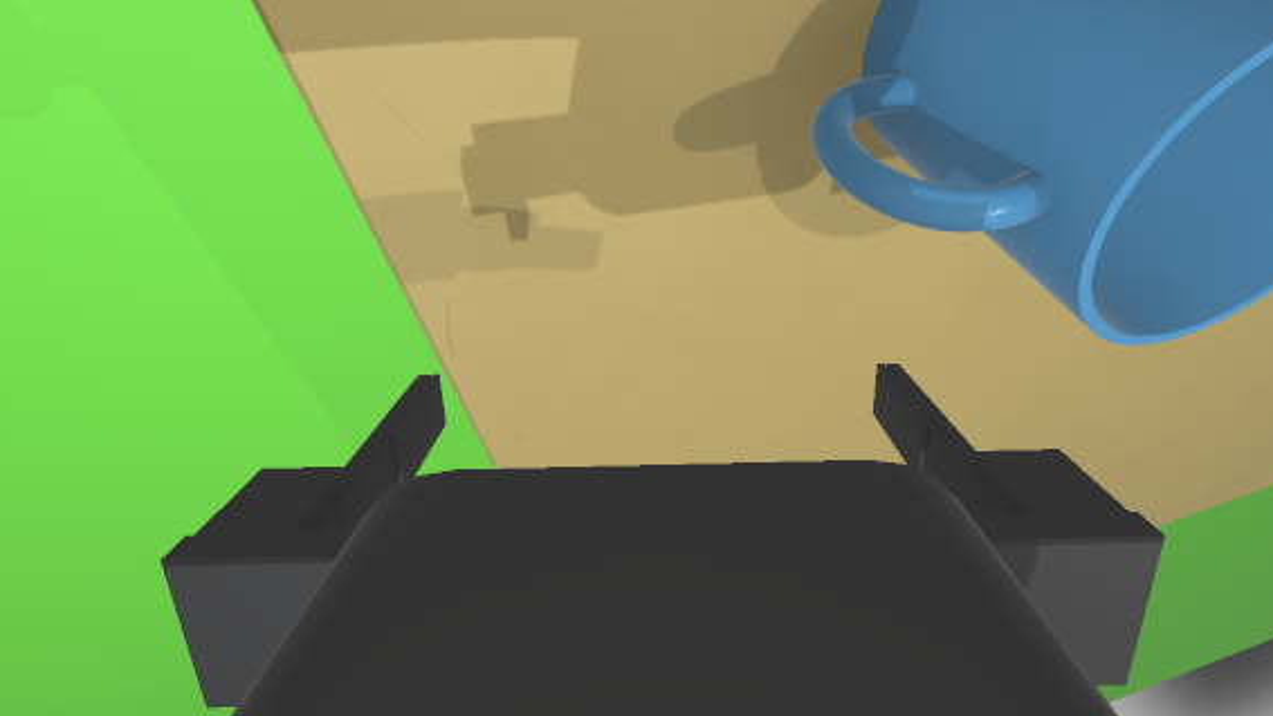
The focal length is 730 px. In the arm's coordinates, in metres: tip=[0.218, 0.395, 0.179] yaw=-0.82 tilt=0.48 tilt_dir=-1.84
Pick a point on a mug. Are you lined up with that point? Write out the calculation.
Mug: pixel (1092, 90)
Spot straight below the gripper: (573, 184)
Offset right in the image ≈ 0.096 m
Offset up in the image ≈ 0.047 m
Image right, in the arm's axes = (cos(yaw), sin(yaw)) = (cos(-0.82), sin(-0.82)) = (0.682, -0.731)
Image up, in the arm's axes = (-sin(yaw), cos(yaw)) = (0.731, 0.682)
Move = offset right * image right + offset up * image up = 0.096 * (0.682, -0.731) + 0.047 * (0.731, 0.682) = (0.100, -0.038) m
Goal = tip + move = (0.218, 0.395) + (0.100, -0.038) = (0.318, 0.357) m
Distance to move = sqrt(0.100^2 + (-0.038)^2) = 0.107 m
Lined up (within 0.02 m)? 0.107 >= 0.02, so no
